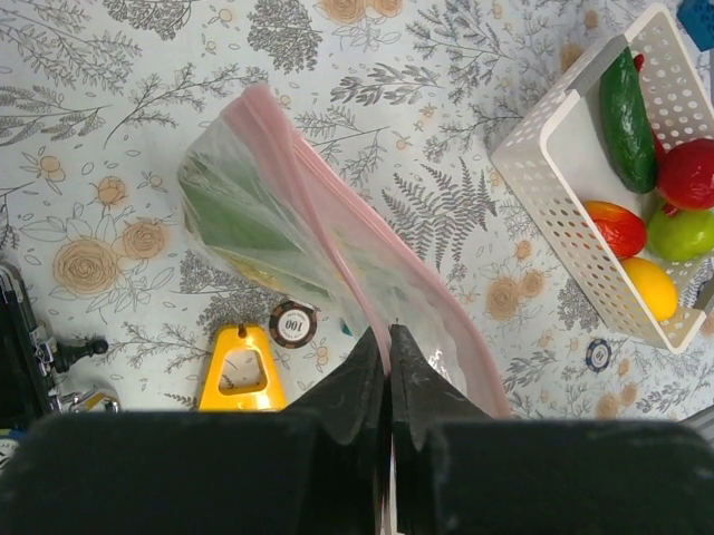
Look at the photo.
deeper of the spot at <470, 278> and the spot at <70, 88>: The spot at <470, 278>
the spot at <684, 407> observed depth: 61.7 cm
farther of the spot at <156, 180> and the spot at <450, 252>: The spot at <450, 252>
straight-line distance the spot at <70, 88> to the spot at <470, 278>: 35.7 cm
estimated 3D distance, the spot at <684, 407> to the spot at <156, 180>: 69.6 cm
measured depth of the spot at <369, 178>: 42.2 cm
